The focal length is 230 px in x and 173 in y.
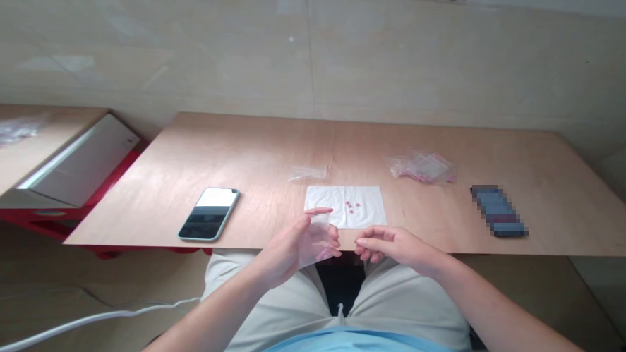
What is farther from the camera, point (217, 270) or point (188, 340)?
point (217, 270)

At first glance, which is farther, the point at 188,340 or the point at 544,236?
the point at 544,236

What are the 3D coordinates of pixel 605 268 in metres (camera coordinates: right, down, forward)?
(1.111, 0.467, 0.680)

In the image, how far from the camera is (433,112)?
0.652 m

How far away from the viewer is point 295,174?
1.889 feet

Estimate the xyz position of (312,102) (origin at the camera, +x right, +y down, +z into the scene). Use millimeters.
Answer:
(5, -279, 687)

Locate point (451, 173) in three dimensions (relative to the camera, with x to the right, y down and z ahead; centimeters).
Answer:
(36.4, -0.8, 55.2)

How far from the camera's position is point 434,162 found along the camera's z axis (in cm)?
56.7

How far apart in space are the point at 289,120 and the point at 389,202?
1.524 feet

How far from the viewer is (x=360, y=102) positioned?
65.5cm

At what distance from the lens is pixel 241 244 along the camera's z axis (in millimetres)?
464

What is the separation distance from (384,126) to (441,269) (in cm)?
58.4

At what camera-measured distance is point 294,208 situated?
0.510m

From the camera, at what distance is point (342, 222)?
47.7cm

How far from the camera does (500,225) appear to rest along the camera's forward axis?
1.369 ft

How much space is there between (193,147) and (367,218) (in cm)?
51.2

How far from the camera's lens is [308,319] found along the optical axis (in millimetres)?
377

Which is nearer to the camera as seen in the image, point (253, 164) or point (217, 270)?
point (217, 270)

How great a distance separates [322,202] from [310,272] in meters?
0.213

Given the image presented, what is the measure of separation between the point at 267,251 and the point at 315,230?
85 millimetres

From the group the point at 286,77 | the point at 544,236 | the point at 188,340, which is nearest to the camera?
the point at 188,340

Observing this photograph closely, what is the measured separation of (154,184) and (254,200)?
228 millimetres

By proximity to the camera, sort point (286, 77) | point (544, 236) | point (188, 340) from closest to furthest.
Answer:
point (188, 340) → point (544, 236) → point (286, 77)
